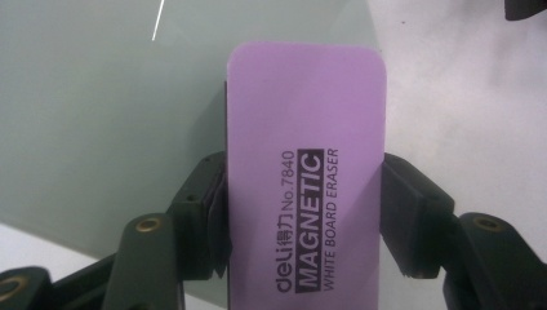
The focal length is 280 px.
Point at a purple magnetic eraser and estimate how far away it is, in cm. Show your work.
Position in the image: (306, 88)
Edge pixels: (227, 176), (379, 176)
Apparent size = 379 − 227 = 152 px
Actual size ≈ 4.4 cm
Distance from the camera = focal length × actual size ÷ apparent size = 280 × 4.4 ÷ 152 = 8.1 cm
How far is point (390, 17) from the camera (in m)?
0.285
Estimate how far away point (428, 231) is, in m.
0.069
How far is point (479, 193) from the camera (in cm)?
18.7
